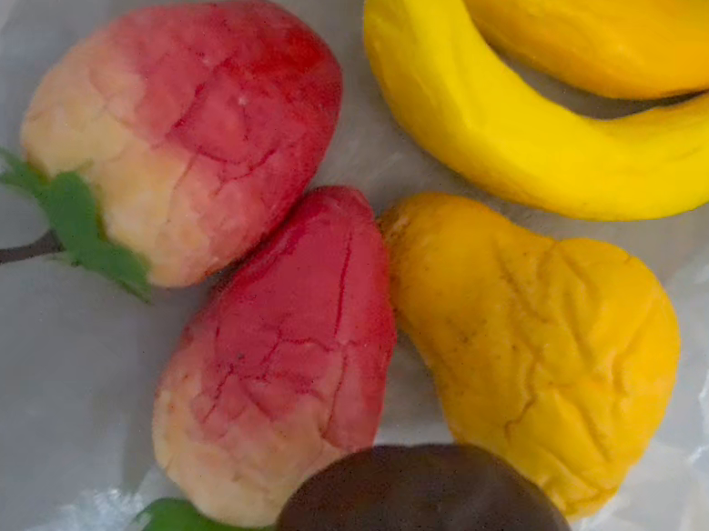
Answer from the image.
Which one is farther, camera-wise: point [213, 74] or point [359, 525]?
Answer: Point [213, 74].
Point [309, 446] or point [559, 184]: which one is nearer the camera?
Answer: Point [309, 446].
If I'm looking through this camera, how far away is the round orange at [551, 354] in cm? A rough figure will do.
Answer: ~13 cm.
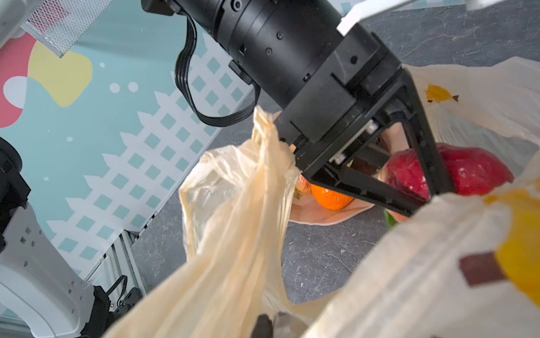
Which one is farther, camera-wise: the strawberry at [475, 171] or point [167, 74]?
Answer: Point [167, 74].
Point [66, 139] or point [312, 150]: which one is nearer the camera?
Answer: Point [312, 150].
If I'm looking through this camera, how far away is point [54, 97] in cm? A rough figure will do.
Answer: ~56 cm.
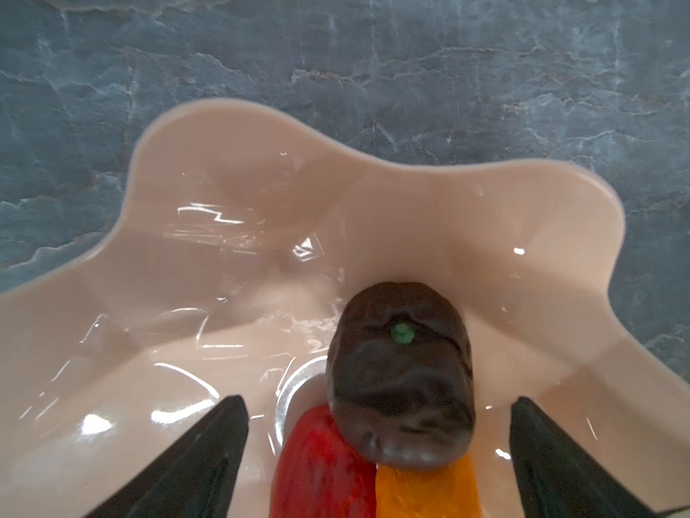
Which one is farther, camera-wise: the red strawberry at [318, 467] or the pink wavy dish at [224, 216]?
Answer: The red strawberry.
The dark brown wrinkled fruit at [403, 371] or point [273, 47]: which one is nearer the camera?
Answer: The dark brown wrinkled fruit at [403, 371].
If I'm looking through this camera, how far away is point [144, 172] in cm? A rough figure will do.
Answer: ~8 cm.
